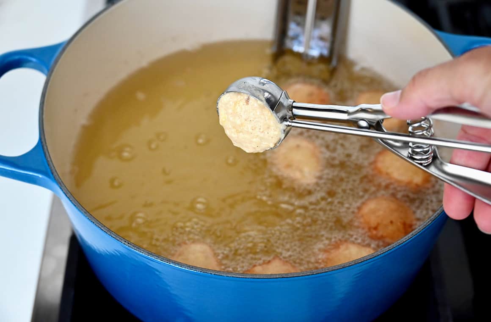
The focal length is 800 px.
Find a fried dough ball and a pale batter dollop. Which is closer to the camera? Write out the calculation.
Fried dough ball: pixel (400, 170), depth ~ 52.9 cm
Pale batter dollop: pixel (249, 122), depth ~ 44.6 cm
Compare the depths: 44.6 < 52.9
Closer: pale batter dollop
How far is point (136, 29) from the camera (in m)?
0.584
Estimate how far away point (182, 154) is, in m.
0.543
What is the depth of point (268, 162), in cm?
54.1
